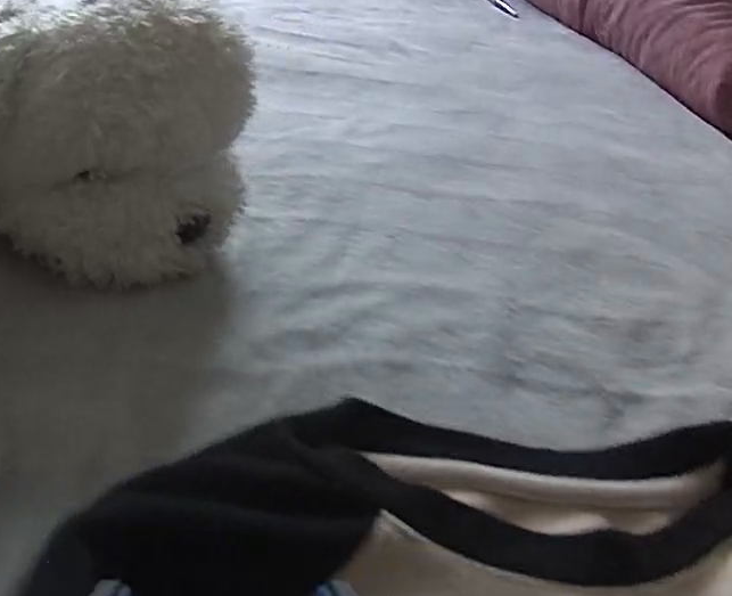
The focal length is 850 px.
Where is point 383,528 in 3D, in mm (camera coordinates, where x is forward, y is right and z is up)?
(219, 5, -60)

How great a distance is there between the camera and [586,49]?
924 millimetres

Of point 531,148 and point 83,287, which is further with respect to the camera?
point 531,148

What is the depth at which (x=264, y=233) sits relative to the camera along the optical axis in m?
0.391

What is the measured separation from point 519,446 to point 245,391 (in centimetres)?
9.4

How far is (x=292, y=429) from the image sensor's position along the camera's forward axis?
24.2 cm

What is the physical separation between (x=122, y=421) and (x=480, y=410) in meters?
0.123

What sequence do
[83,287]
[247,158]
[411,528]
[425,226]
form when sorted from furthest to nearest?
1. [247,158]
2. [425,226]
3. [83,287]
4. [411,528]

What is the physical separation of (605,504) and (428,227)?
200mm

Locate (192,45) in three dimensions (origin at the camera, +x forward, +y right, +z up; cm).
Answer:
(31.4, -6.4, 9.9)

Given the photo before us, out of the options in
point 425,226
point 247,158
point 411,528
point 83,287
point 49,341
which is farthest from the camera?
point 247,158

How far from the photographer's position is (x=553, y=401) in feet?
1.017

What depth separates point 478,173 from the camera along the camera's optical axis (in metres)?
0.501

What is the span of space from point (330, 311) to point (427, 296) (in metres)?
0.046

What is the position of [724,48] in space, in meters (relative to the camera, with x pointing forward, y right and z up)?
(0.742, 0.348, 0.242)

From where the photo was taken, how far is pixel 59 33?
0.293 metres

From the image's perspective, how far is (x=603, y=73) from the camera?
32.54 inches

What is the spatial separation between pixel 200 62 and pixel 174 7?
0.086 feet

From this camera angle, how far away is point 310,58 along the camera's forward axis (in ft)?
2.232

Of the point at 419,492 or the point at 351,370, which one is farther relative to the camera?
the point at 351,370

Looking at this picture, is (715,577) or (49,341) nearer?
(715,577)

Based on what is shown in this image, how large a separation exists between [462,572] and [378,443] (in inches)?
2.02

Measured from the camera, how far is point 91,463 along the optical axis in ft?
0.789
